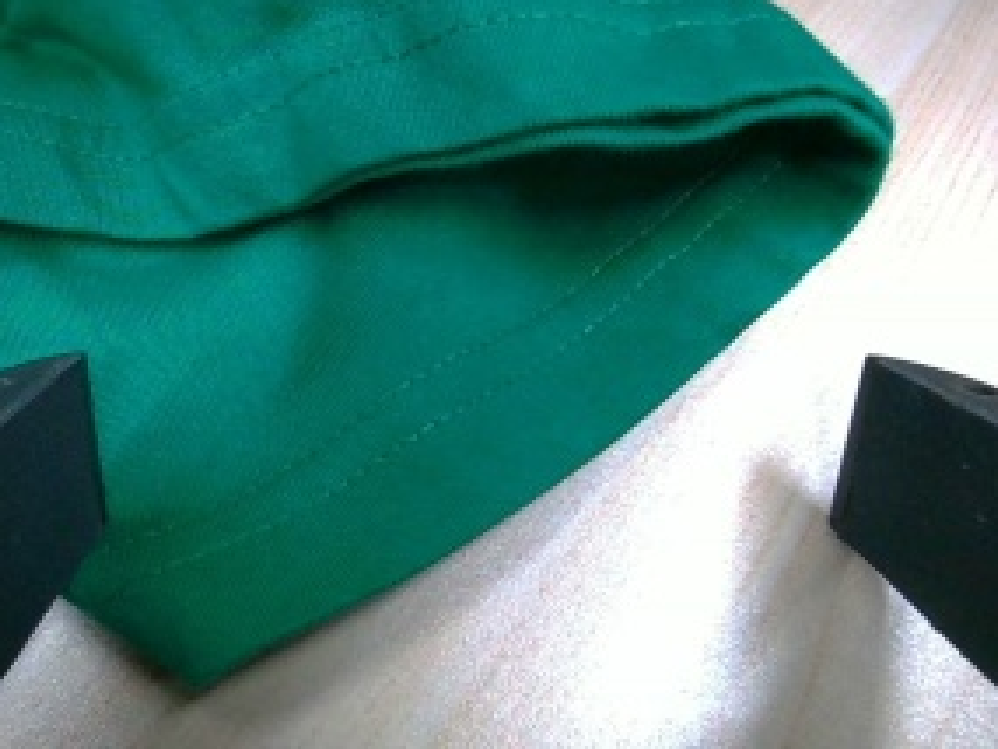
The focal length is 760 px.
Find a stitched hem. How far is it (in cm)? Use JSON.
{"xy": [428, 418], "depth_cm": 9.2}
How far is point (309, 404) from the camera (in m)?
0.093
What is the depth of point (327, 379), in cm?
9.4
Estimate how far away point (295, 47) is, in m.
0.101
